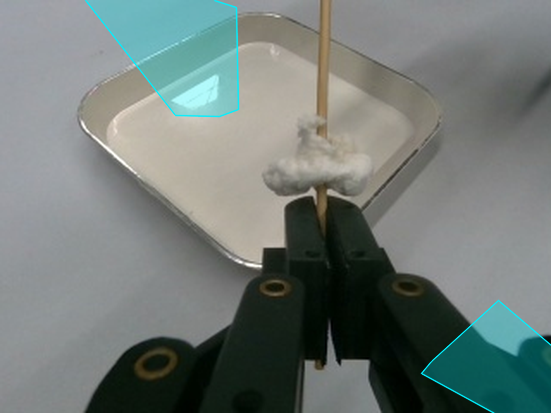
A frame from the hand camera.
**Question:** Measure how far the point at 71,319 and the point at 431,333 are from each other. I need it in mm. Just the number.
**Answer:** 138

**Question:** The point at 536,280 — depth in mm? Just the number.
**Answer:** 163

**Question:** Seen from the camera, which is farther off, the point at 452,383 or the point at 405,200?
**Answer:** point at 405,200

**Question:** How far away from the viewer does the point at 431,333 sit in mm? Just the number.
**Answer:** 55

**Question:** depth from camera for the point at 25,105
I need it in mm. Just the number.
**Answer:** 212

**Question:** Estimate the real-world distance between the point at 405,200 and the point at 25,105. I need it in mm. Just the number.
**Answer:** 216

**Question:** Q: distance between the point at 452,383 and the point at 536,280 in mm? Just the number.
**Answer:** 149

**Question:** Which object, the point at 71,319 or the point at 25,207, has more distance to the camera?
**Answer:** point at 25,207

